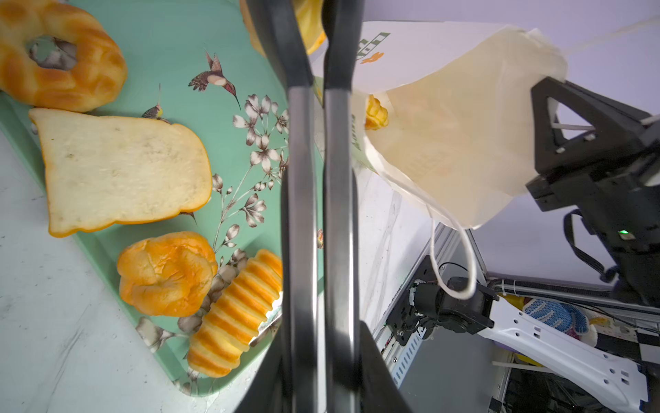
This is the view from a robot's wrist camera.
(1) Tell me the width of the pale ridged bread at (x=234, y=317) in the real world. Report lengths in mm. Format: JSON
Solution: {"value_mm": 58}
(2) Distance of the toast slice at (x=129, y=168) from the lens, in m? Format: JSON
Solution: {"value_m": 0.246}
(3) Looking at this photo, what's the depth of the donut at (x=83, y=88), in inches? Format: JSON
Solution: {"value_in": 9.0}
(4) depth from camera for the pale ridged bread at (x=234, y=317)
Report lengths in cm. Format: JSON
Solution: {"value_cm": 27.4}
